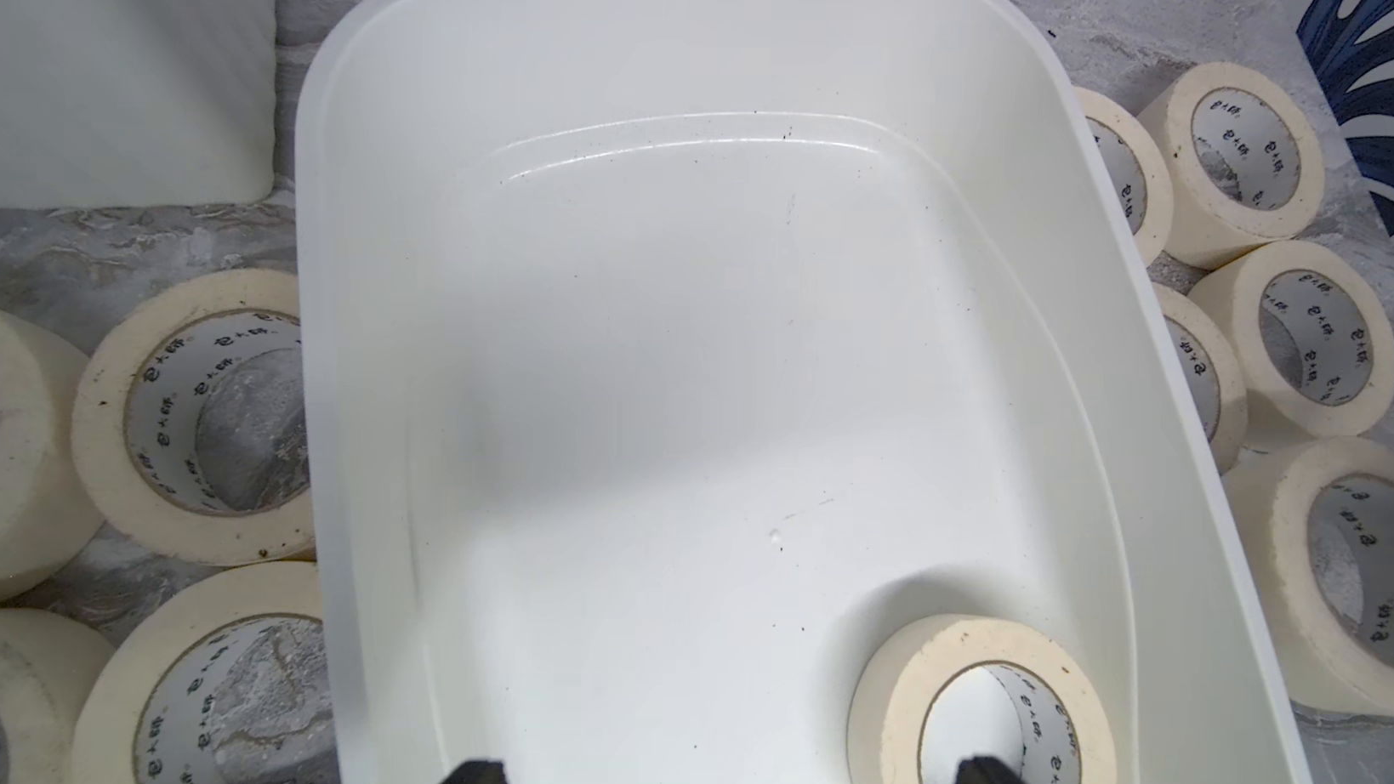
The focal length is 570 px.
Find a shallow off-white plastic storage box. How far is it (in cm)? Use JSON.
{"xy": [747, 388], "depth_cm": 30.0}
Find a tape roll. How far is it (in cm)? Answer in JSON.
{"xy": [225, 317], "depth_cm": 23.2}
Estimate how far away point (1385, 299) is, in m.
0.397
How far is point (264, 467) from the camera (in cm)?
25.4
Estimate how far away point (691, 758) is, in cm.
26.2
